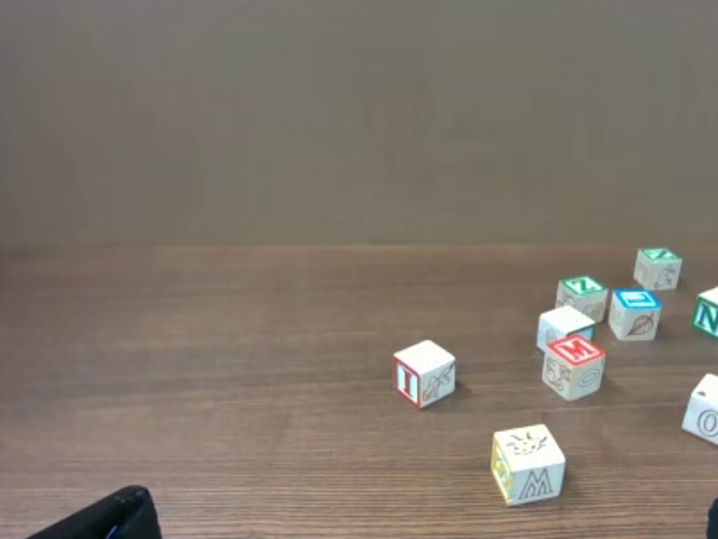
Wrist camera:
Q: To push the pale wooden cube at (529, 462) aside, should the gripper travel along the right or left part of the frame?
A: right
Q: If the camera rolled a half turn around its lens axis, which side of the image would the pale wooden cube at (529, 462) be on, left or right?
A: left
